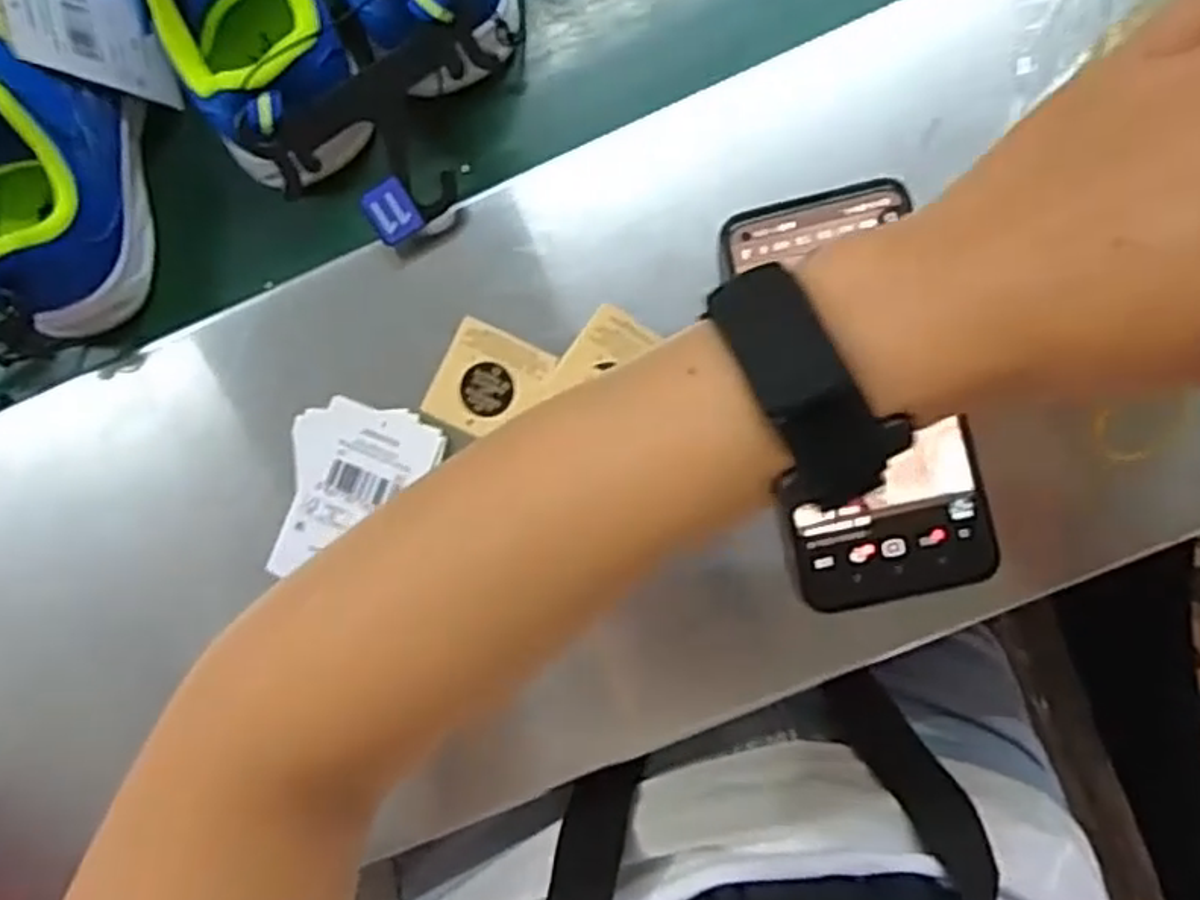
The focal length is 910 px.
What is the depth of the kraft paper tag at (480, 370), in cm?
37.8
